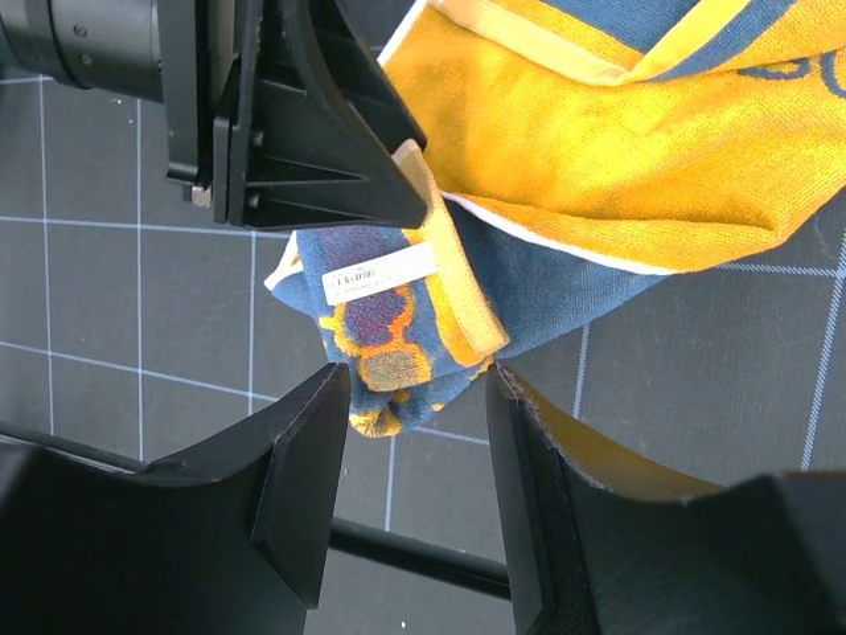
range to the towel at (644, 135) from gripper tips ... 17.3 centimeters
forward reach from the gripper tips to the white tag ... 8.6 centimeters
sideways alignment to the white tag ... 0.3 centimeters to the left
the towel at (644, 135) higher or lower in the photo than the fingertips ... higher
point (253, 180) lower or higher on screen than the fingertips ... higher
